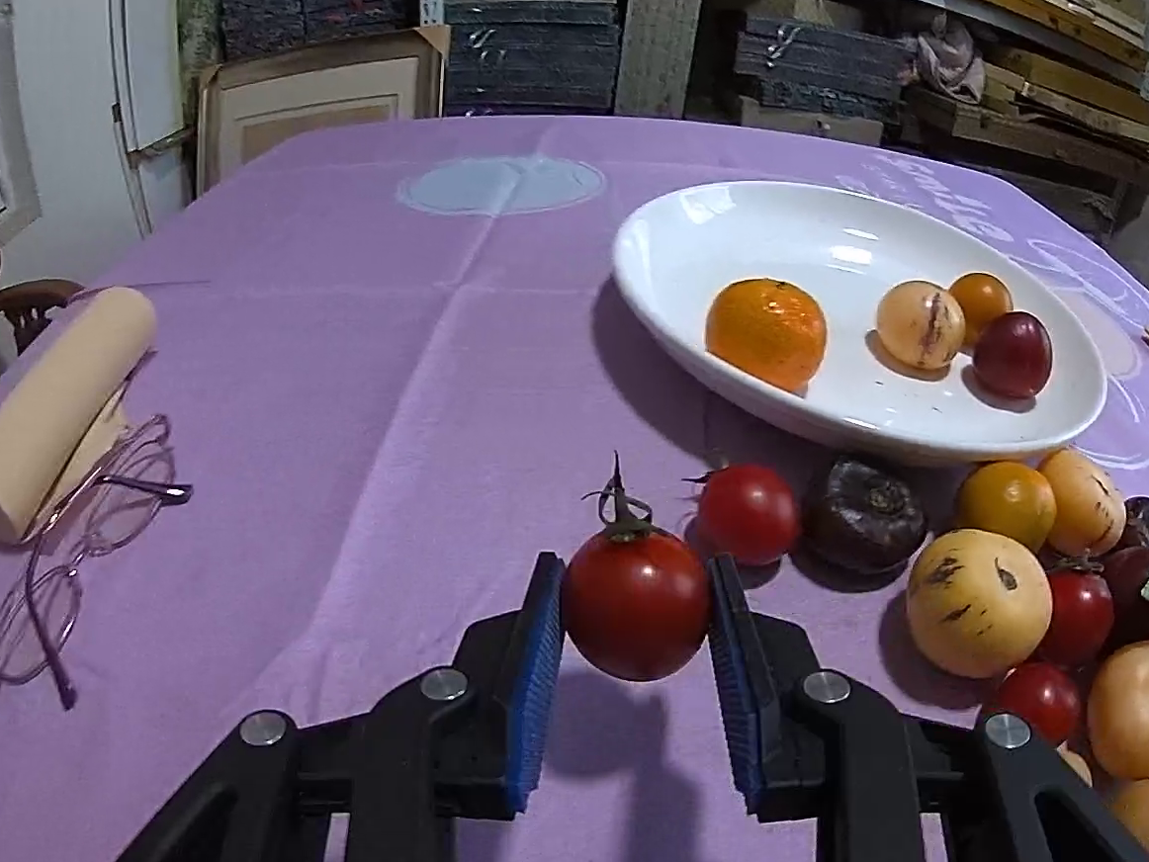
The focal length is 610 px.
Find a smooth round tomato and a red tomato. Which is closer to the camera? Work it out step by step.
Smooth round tomato: at (1081, 601), depth ≈ 14.4 cm
Red tomato: at (746, 512), depth ≈ 17.2 cm
Compare the depths: 14.4 < 17.2
Closer: smooth round tomato
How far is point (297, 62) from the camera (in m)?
1.055
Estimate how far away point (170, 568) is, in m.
0.159
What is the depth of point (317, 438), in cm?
21.5
